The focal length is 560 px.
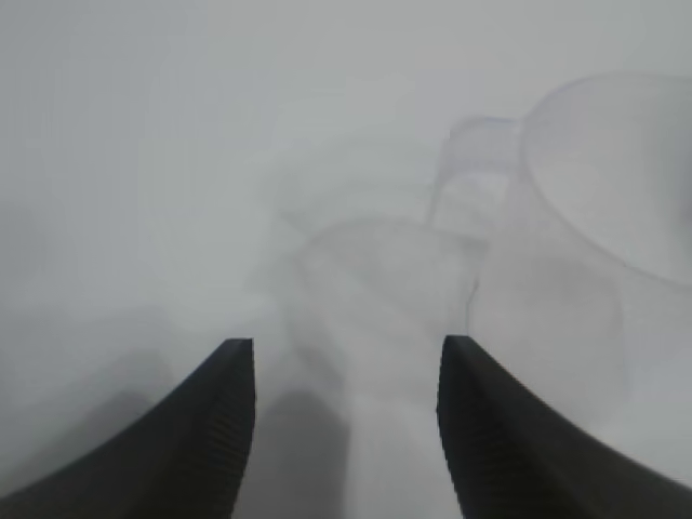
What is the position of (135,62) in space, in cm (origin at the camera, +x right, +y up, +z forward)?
(-11.2, 9.4, 28.1)

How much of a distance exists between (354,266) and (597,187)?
89 mm

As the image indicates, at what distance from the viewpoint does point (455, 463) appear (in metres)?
0.111

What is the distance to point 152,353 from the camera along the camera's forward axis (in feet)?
0.627

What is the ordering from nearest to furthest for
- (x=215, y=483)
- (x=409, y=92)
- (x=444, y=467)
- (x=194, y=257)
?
(x=215, y=483) → (x=444, y=467) → (x=194, y=257) → (x=409, y=92)

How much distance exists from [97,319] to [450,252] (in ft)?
0.431

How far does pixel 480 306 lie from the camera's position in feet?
0.674

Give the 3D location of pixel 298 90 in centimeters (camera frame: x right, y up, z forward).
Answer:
(-2.9, 7.8, 27.3)

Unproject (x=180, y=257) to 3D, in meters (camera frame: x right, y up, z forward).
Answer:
(-0.068, -0.003, 0.214)

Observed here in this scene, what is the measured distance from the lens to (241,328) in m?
0.198

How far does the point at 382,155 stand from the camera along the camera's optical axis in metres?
0.249

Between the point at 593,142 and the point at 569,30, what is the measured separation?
0.158 meters

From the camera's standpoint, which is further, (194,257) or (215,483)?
(194,257)

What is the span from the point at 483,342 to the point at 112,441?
14.2 centimetres

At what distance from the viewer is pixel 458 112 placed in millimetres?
268

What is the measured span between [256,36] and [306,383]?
0.196 m

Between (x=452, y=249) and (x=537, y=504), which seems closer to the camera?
(x=537, y=504)

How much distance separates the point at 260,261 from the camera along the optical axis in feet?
0.702

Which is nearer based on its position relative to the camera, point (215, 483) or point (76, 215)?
point (215, 483)

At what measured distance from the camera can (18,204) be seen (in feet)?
0.739

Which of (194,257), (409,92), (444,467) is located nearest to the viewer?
(444,467)

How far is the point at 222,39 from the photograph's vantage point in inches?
11.60

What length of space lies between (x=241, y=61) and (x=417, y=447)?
0.207m
